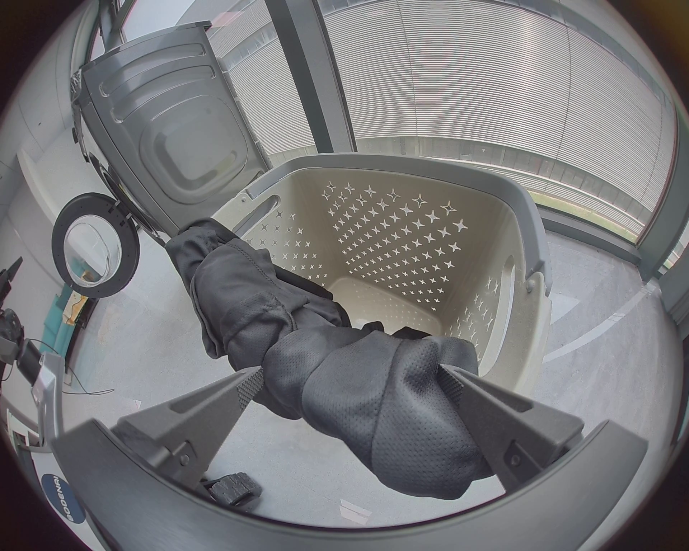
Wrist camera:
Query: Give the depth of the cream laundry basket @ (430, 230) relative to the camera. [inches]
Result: around 9.7 inches
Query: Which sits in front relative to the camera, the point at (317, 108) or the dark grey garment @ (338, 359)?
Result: the dark grey garment @ (338, 359)
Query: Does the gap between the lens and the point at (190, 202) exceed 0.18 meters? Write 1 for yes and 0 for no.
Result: 1
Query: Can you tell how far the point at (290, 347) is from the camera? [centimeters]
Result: around 10.8 centimeters
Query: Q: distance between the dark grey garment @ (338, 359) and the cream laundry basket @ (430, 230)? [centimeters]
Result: around 22.3 centimeters
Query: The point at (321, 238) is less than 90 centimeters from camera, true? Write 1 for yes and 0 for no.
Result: 1
